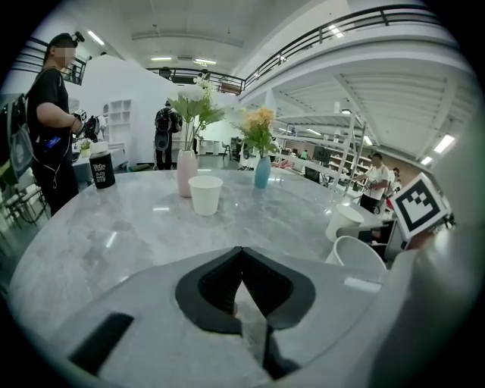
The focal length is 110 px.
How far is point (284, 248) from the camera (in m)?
0.194
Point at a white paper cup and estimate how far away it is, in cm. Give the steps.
Pixel: (204, 186)
Edges: (192, 195), (219, 195)
Apparent size = 219 − 192 = 27 px
Physical size ≈ 5.7 cm
Depth = focal length × physical size / apparent size = 110 × 5.7 / 27 = 23.2 cm
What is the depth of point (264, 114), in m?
0.332
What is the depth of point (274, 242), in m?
0.204
